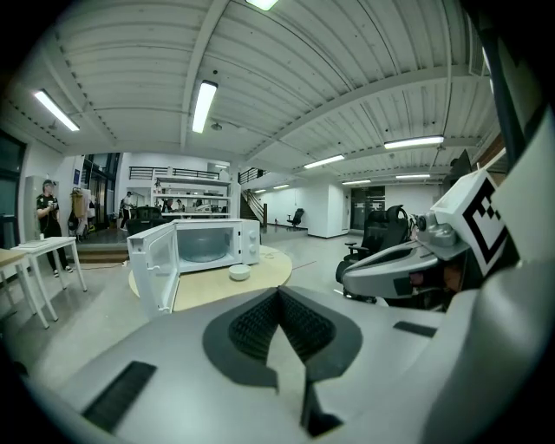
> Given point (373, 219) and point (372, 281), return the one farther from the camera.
point (373, 219)
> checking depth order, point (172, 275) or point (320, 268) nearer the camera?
point (172, 275)
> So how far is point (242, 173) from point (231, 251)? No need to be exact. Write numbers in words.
six hundred fifty-six centimetres
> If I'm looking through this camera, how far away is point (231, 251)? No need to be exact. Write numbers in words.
seventy-three centimetres
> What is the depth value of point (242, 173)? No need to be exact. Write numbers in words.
six hundred forty-nine centimetres
